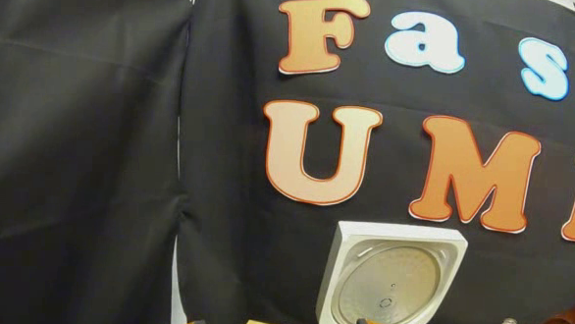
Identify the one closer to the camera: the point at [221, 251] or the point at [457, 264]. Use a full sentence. Of the point at [221, 251] and the point at [457, 264], the camera is closer to the point at [457, 264].
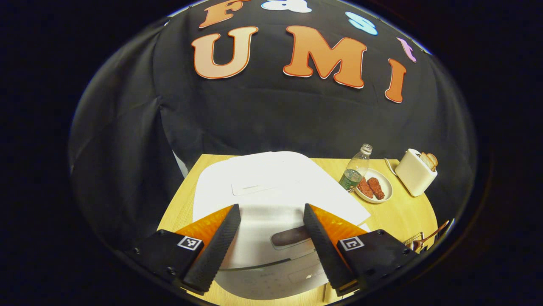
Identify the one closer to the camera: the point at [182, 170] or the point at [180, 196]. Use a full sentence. Of the point at [182, 170] and the point at [180, 196], the camera is closer to the point at [180, 196].
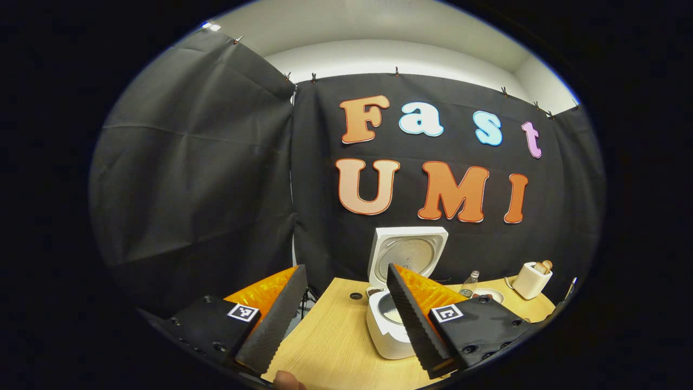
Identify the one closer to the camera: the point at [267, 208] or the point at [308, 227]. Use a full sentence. Of the point at [267, 208] and the point at [308, 227], the camera is closer to the point at [267, 208].
